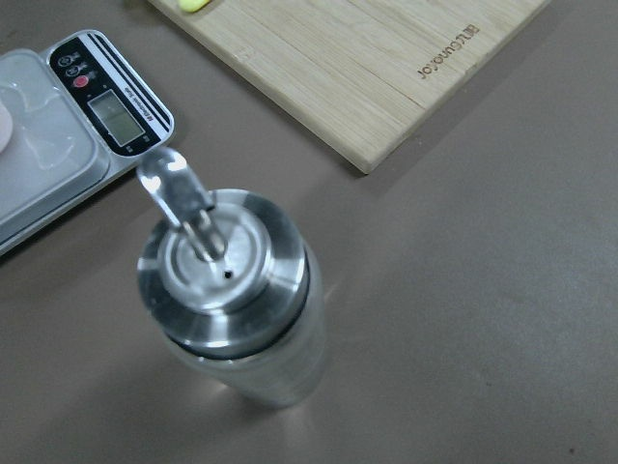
**Please identify which of the spot at pixel (117, 434) and the spot at pixel (104, 161) is nearest the camera.**
The spot at pixel (117, 434)

**Please identify which of the spot at pixel (566, 326) and the spot at pixel (453, 127) is nearest the camera.**
The spot at pixel (566, 326)

**Please identify which of the spot at pixel (594, 420) and the spot at pixel (572, 88) is nearest the camera.**
The spot at pixel (594, 420)

**Quick sanity check: the spot at pixel (467, 37) more than 82cm out from the camera?**
No

**Estimate the true distance between the spot at pixel (104, 161) and the spot at pixel (117, 434). In cm, please. No need to be exact.**
18cm

